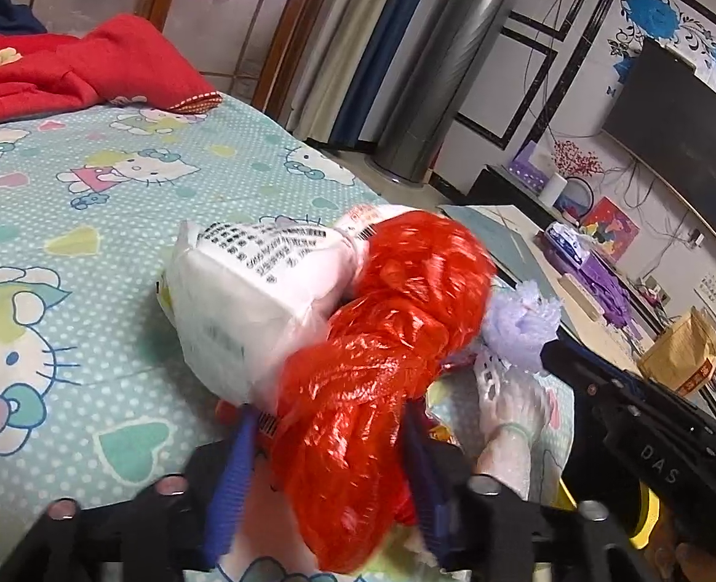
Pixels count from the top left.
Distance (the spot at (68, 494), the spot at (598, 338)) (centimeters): 104.4
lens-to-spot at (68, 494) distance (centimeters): 9.1
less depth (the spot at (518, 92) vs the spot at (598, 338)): spot at (598, 338)
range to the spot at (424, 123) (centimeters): 221.1
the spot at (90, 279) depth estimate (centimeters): 16.9
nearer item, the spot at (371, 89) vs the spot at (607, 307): spot at (607, 307)
